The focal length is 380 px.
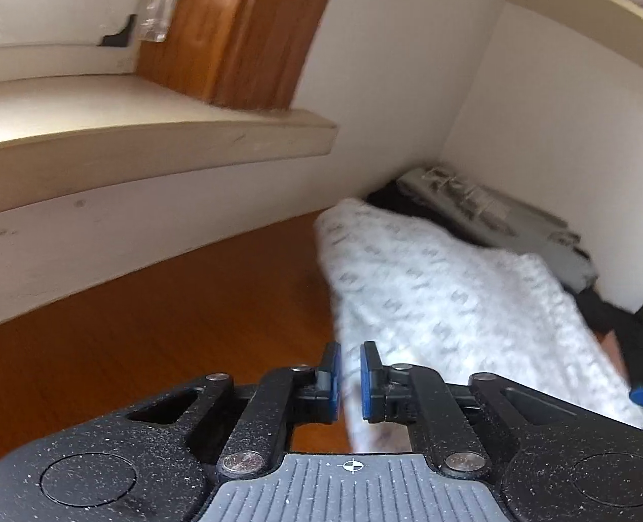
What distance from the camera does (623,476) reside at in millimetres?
41

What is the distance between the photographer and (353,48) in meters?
0.302

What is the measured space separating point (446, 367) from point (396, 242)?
0.363 ft

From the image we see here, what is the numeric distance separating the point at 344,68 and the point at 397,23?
97 millimetres

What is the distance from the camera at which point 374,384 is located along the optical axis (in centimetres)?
10.2

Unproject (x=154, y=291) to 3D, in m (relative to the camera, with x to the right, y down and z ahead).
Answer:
(-0.110, 0.020, 0.229)

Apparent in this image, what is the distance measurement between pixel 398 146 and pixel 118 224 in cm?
42.8

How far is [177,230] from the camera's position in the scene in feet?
0.838

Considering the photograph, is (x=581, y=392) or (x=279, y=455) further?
(x=581, y=392)

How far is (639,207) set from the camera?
57.1 centimetres

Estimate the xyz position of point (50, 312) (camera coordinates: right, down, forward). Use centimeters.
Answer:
(-16.0, 3.0, 17.9)

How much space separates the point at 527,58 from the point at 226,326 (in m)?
0.768

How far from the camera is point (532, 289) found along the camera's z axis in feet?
1.085

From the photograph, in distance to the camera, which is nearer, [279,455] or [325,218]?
[279,455]

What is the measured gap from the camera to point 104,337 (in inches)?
7.20

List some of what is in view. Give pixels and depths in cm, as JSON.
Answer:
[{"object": "grey printed folded garment", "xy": [497, 216], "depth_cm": 55.4}]

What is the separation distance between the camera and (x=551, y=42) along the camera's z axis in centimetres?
57.2
